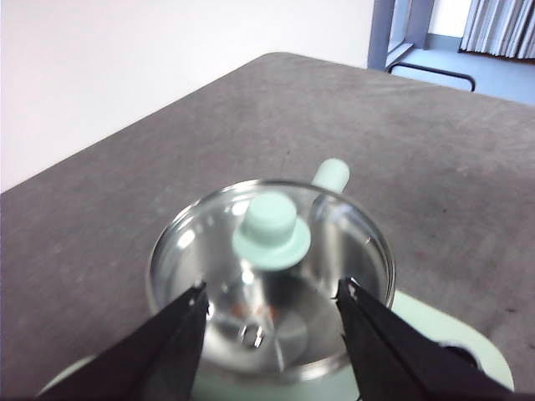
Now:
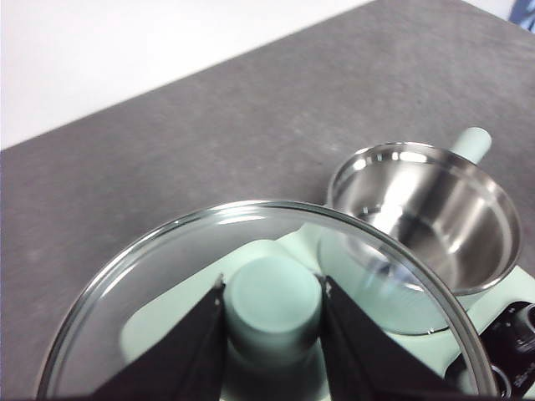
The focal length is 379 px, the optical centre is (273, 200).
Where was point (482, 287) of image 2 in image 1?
hidden
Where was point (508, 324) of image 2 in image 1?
hidden
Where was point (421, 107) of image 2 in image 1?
[291, 156]
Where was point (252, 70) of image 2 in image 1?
[105, 158]
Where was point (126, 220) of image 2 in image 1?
out of view
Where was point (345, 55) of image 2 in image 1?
[208, 124]
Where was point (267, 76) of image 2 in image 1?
[124, 160]
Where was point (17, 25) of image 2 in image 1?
out of view
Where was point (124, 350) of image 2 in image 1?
out of view
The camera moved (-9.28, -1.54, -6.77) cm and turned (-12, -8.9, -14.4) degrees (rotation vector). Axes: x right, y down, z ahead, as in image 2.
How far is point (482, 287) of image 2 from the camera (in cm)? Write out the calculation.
In image 1: hidden, so can't triangulate
Depth ≈ 27.4 cm
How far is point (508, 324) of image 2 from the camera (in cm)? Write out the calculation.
In image 1: hidden, so can't triangulate
Depth ≈ 34.6 cm
